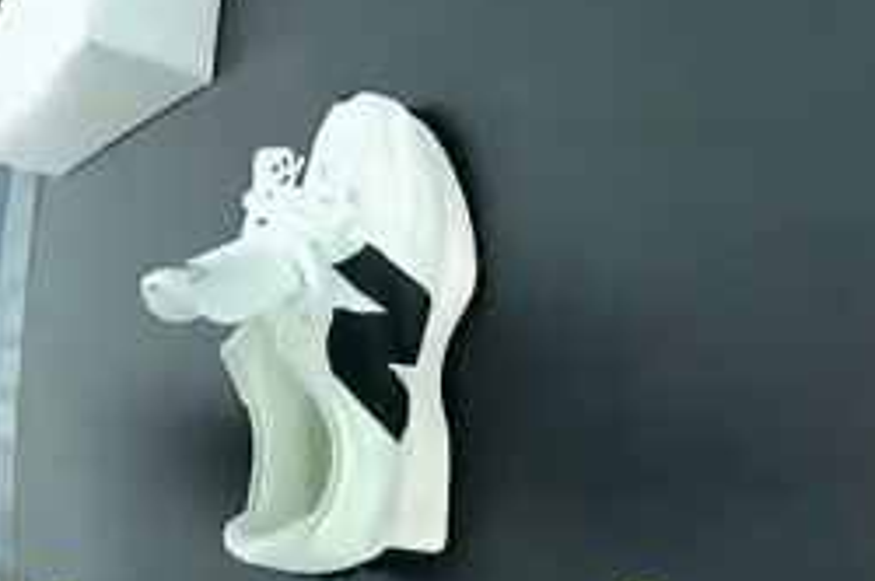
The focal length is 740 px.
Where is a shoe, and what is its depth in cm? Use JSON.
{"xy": [341, 288], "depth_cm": 39.7}
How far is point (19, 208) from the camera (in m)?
1.08
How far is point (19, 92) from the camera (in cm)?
69.6
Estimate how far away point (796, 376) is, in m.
0.29
